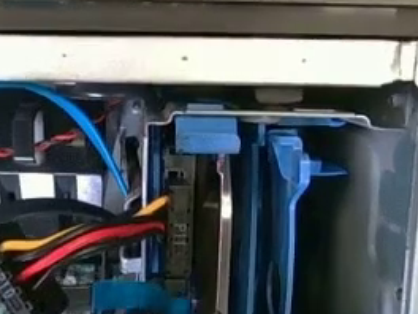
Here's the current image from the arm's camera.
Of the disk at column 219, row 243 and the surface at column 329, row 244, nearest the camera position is the disk at column 219, row 243.
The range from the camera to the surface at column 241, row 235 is 8.6 inches.
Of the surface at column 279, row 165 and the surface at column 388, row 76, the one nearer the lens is the surface at column 388, row 76.
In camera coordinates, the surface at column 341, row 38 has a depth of 6.0 inches.
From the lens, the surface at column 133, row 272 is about 9.0 inches away.
